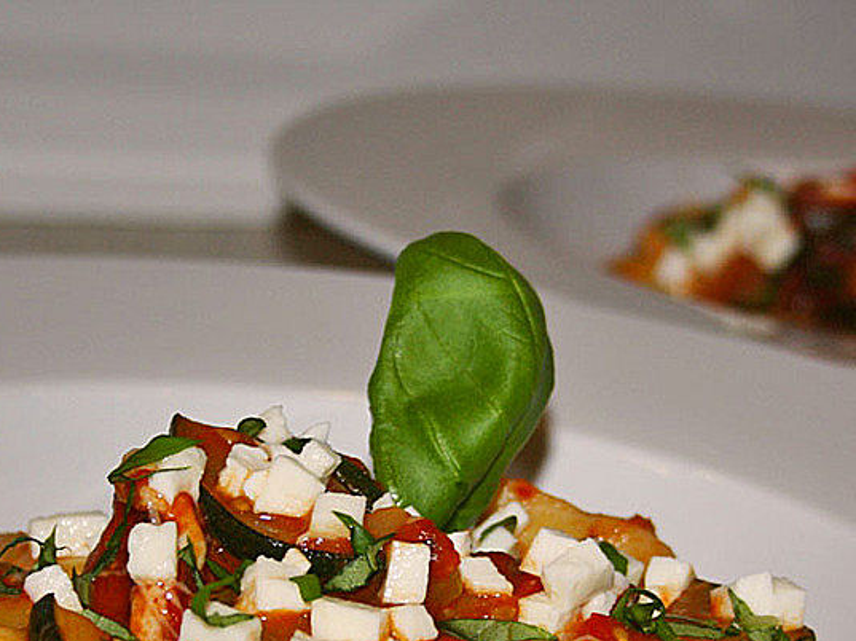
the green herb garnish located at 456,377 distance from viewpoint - 16.8 in
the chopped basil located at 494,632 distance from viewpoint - 15.9 in
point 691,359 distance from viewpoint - 20.9 in
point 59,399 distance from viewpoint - 18.9 in
